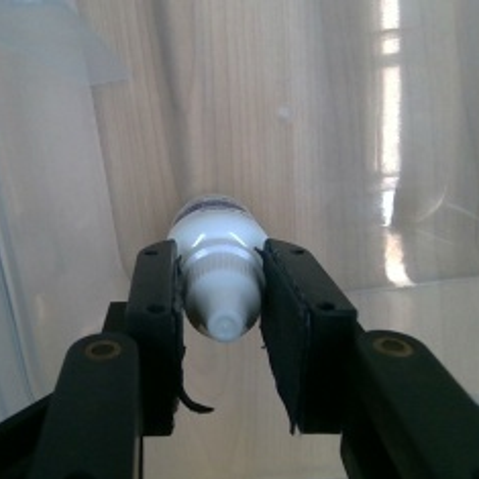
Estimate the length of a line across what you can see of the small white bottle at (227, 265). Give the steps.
Physical span ≈ 1.8 cm
Edges: (185, 275), (260, 259)
Span in pixels = √((260 - 185)² + (275 - 259)²) = 77 px
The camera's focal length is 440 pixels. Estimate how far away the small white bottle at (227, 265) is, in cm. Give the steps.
Depth = focal length × physical span / span in pixels = 440 × 1.8 / 77 = 10.3 cm
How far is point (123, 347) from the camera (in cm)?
7.1
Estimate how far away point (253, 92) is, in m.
0.16
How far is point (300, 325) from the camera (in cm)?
7.3
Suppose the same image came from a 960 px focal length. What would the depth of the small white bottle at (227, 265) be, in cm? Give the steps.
Depth = focal length × physical span / span in pixels = 960 × 1.8 / 77 = 22.4 cm
